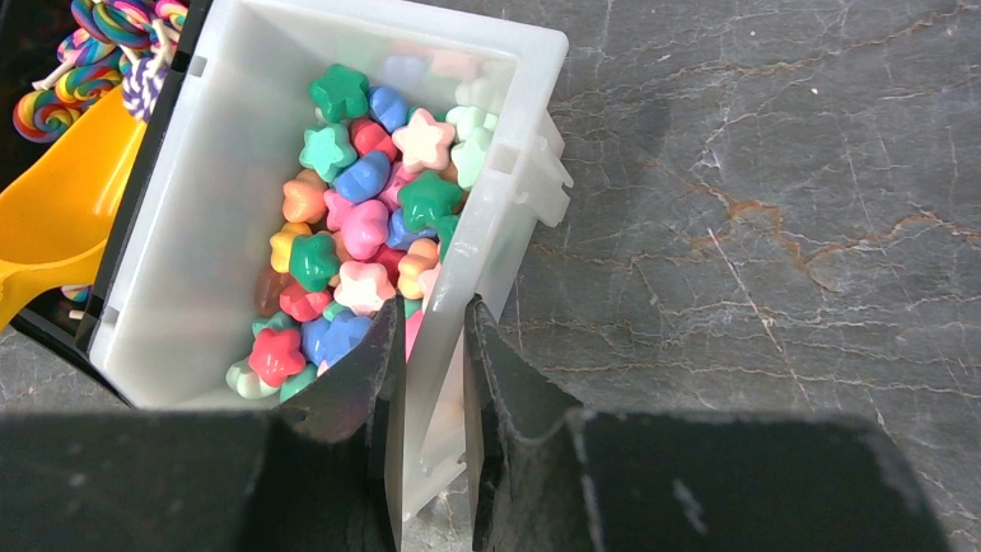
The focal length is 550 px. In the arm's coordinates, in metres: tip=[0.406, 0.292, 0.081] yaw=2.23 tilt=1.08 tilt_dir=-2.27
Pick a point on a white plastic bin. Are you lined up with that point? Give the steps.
White plastic bin: at (286, 26)
Where the gripper would land if it went straight down: (438, 311)
Error right in the picture ≈ -0.057 m
Error up in the picture ≈ 0.098 m
Picture right, in the arm's axes = (cos(yaw), sin(yaw)) = (cos(2.23), sin(2.23)) = (-0.612, 0.790)
Picture up, in the arm's axes = (-sin(yaw), cos(yaw)) = (-0.790, -0.612)
Move = error right × picture right + error up × picture up = -0.057 × (-0.612, 0.790) + 0.098 × (-0.790, -0.612) = (-0.043, -0.105) m
New position = tip + move = (0.406, 0.292) + (-0.043, -0.105) = (0.363, 0.187) m
Distance to move = √((-0.043)² + (-0.105)²) = 0.113 m
Lined up (within 0.02 m)? 0.113 ≥ 0.02, so no
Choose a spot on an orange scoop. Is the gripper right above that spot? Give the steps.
Orange scoop: at (32, 253)
Where the gripper would land if it went straight down: (438, 311)
Error right in the picture ≈ -0.174 m
Error up in the picture ≈ 0.025 m
Picture right, in the arm's axes = (cos(yaw), sin(yaw)) = (cos(2.23), sin(2.23)) = (-0.612, 0.790)
Picture up, in the arm's axes = (-sin(yaw), cos(yaw)) = (-0.790, -0.612)
Move = error right × picture right + error up × picture up = -0.174 × (-0.612, 0.790) + 0.025 × (-0.790, -0.612) = (0.087, -0.153) m
New position = tip + move = (0.406, 0.292) + (0.087, -0.153) = (0.493, 0.139) m
Distance to move = √(0.087² + (-0.153)²) = 0.176 m
Lined up (within 0.02 m)? 0.176 ≥ 0.02, so no
